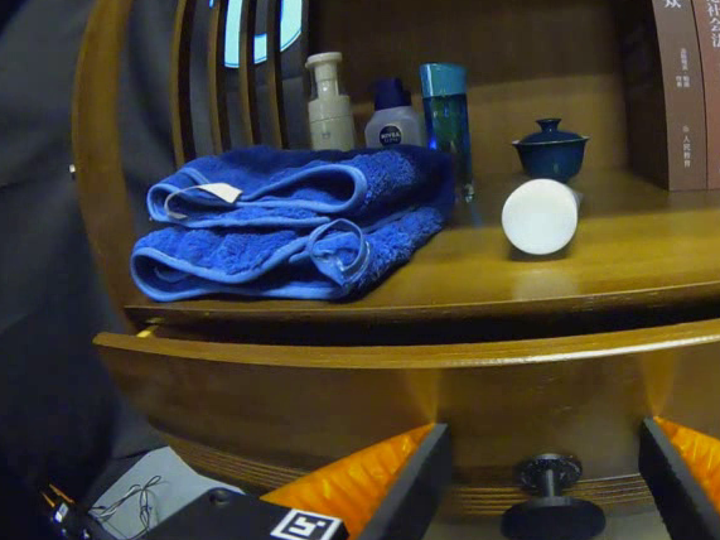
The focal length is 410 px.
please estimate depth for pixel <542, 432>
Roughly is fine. about 12 centimeters
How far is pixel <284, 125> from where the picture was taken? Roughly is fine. about 44 centimeters
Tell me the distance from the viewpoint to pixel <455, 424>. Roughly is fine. about 13 centimeters
